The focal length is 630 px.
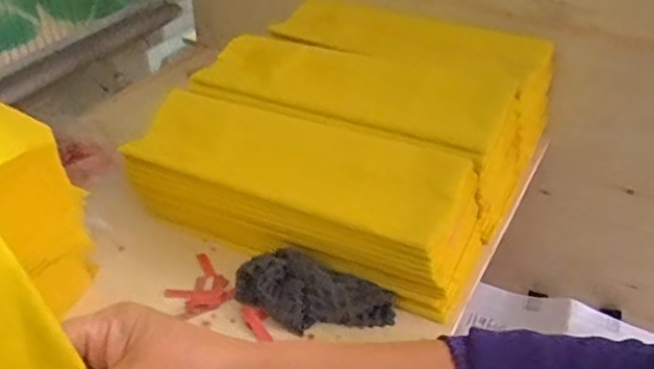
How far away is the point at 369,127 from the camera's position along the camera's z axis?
68.7cm

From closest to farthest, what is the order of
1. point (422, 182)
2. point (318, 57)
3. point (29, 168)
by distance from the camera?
point (29, 168) < point (422, 182) < point (318, 57)

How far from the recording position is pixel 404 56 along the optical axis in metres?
0.816

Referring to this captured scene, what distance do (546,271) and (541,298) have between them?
0.046 m

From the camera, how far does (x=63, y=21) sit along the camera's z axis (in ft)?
2.948

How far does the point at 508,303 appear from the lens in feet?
3.358

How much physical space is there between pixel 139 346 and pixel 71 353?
0.109 feet

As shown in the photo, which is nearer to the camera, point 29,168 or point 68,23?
point 29,168

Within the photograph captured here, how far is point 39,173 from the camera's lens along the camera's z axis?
0.575m

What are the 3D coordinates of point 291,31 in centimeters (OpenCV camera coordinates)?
(-5.1, -21.5, 89.1)

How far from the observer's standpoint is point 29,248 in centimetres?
60.7

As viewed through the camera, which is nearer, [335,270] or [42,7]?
[335,270]

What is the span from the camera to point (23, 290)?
0.284 m

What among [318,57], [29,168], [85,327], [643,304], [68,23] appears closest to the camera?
[85,327]

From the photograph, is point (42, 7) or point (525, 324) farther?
point (525, 324)

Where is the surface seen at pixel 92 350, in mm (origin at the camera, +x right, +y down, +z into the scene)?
(-120, 85, 325)

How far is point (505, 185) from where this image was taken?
2.693 ft

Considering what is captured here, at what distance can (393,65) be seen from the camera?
80.4 cm

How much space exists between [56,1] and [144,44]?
0.319 m

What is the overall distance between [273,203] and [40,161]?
0.218 m

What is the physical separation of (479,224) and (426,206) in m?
0.134

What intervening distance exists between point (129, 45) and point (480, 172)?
780 millimetres

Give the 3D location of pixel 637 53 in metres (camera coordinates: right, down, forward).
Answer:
(0.404, -0.170, 0.823)
